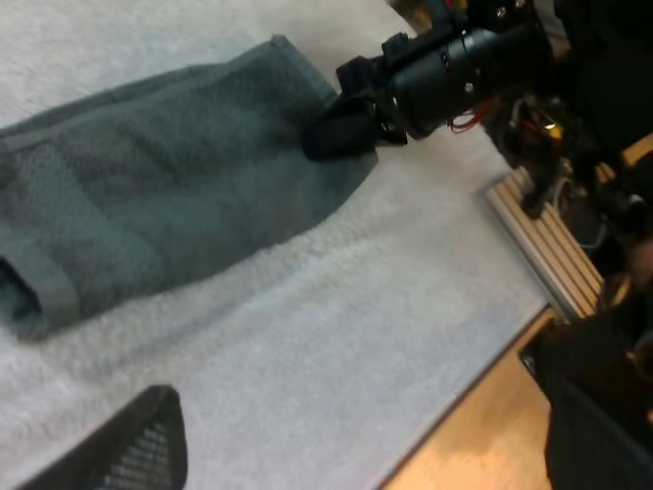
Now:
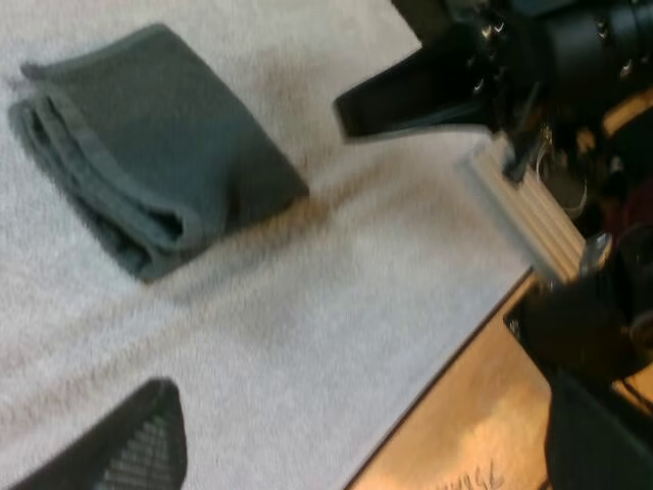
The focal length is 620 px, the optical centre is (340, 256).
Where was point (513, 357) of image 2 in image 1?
[527, 393]
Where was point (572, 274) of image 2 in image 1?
[589, 311]
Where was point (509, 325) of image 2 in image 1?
[524, 360]
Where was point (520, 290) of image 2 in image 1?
[536, 325]
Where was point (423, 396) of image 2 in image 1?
[435, 429]
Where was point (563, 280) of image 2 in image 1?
[580, 317]
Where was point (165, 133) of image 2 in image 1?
[192, 159]
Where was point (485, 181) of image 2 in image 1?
[503, 214]
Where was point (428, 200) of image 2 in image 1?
[446, 232]
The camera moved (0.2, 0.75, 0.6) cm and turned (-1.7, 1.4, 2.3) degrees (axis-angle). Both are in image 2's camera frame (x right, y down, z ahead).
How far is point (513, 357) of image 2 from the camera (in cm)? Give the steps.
Match in image 1: (527, 393)
Lens distortion: small
Without the rotation = (527, 393) rotated by (1.7, -1.4, -2.3) degrees = (514, 366)
Disparity in y = 366 - 357 = 9 px, too small to triangulate
Estimated depth ≈ 52.6 cm
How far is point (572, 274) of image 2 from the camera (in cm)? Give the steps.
Match in image 1: (589, 311)
Lens distortion: small
Without the rotation = (589, 311) rotated by (1.7, -1.4, -2.3) degrees = (573, 282)
Disparity in y = 282 - 274 = 8 px, too small to triangulate
Estimated depth ≈ 59.7 cm
